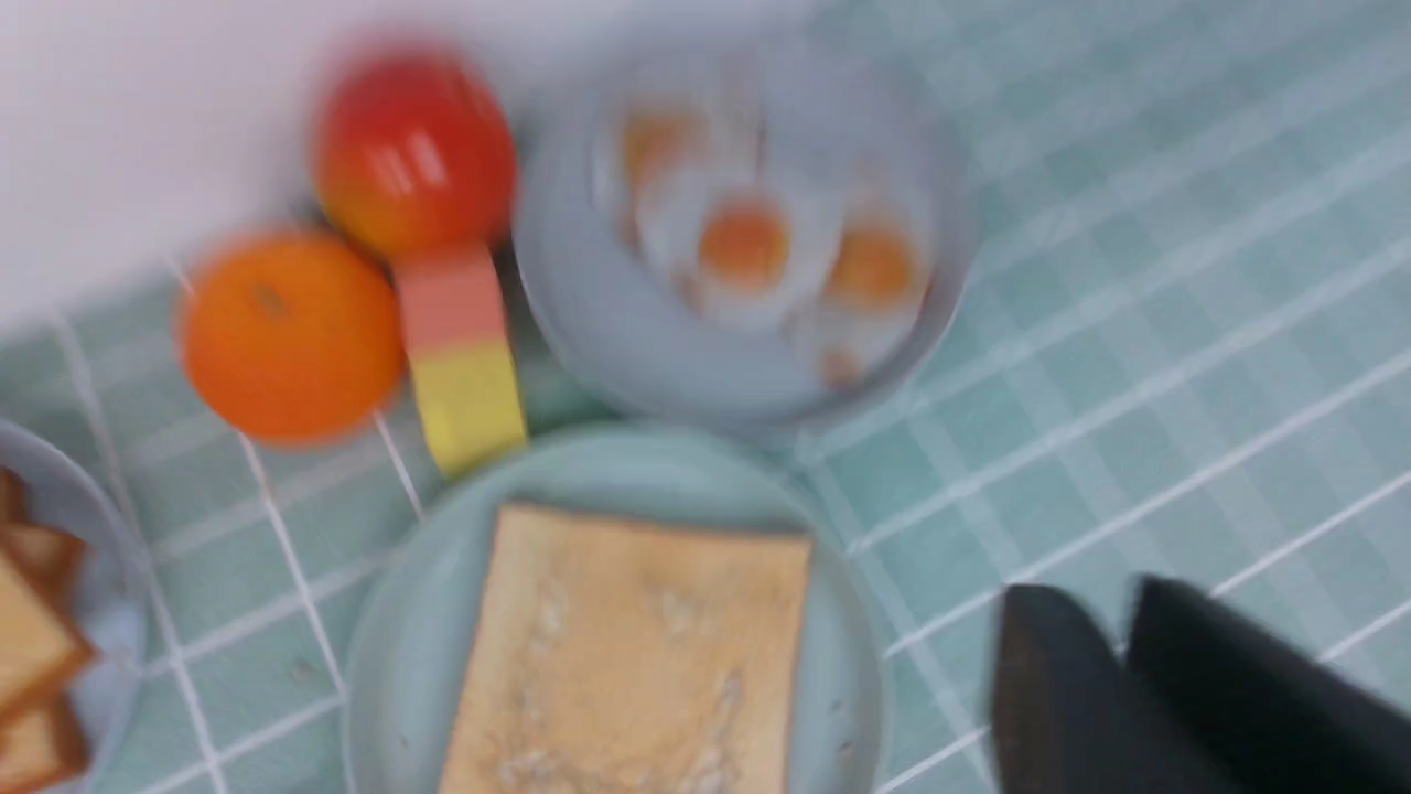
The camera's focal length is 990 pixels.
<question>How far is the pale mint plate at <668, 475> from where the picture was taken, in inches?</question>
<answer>Approx. 15.4 in</answer>
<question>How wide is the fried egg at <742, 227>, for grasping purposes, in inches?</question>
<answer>Approx. 3.5 in</answer>
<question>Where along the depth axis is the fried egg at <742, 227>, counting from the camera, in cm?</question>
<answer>Approx. 44.1 cm</answer>
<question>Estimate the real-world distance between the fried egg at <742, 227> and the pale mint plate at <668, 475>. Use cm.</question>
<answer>Approx. 12.2 cm</answer>
